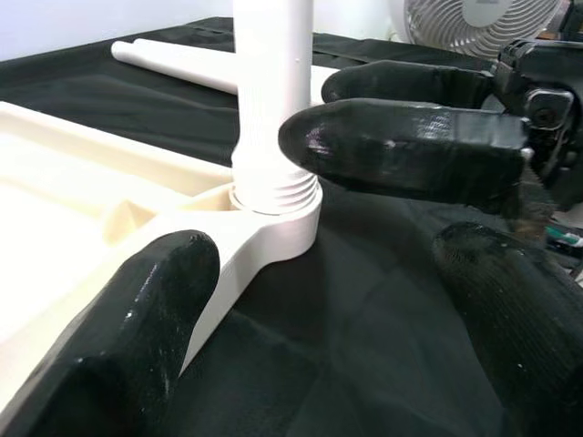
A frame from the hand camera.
Operator: Can you tell how far the spot at (496,190) is from the camera?
[A] 6.4 centimeters
[B] 9.9 centimeters
[C] 15.3 centimeters
[D] 23.7 centimeters
Robot: [B]
Operator: What's the distance from my viewpoint to the spot at (192,95)?
[A] 69.3 centimeters
[B] 22.8 centimeters
[C] 13.1 centimeters
[D] 39.7 centimeters
Robot: [D]
Operator: Tell me how far into the scene the spot at (166,374) sits, measured from the camera.
[A] 6.8 centimeters
[B] 2.7 centimeters
[C] 4.3 centimeters
Robot: [A]
Operator: If I'm looking through this camera, how far away is the spot at (535,284)?
[A] 14.2 centimeters
[B] 6.5 centimeters
[C] 4.4 centimeters
[D] 9.6 centimeters
Robot: [B]
Operator: For this image, determine the depth of the spot at (461,104).
[A] 6.3 centimeters
[B] 3.8 centimeters
[C] 10.3 centimeters
[D] 16.7 centimeters
Robot: [D]
